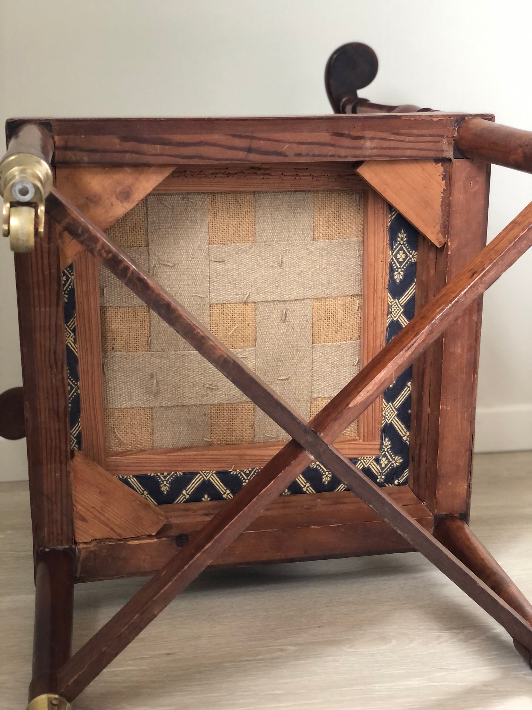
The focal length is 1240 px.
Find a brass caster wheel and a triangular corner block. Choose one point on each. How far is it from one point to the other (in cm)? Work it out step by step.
Brass caster wheel: at (22, 228), depth ≈ 79.1 cm
Triangular corner block: at (104, 194), depth ≈ 97.7 cm
Gap in the image plane ≈ 5.4 cm
Depth gap = 97.7 − 79.1 = 18.6 cm
Straight-line distance = √(gap in the image plane² + depth gap²) = √(5.4² + 18.6²) = 19.4 cm
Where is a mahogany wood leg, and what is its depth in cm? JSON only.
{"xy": [52, 622], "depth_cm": 98.3}
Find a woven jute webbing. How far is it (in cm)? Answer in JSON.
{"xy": [243, 303], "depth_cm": 106.9}
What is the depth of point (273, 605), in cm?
110.6
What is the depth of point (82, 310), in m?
1.03
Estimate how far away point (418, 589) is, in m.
1.13
